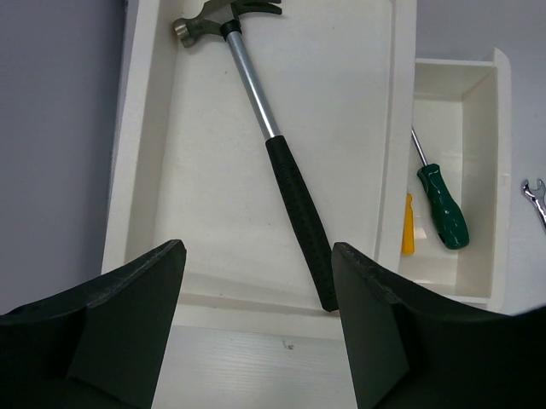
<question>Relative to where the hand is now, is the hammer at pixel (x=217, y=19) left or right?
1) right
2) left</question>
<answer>2</answer>
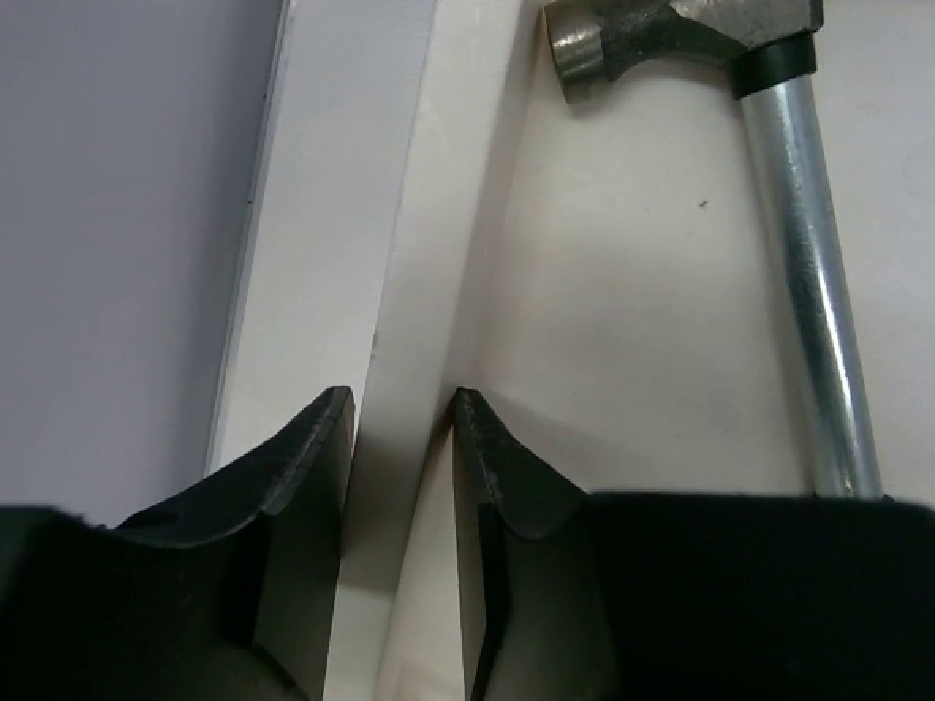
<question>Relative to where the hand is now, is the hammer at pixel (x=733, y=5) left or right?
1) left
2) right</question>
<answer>2</answer>
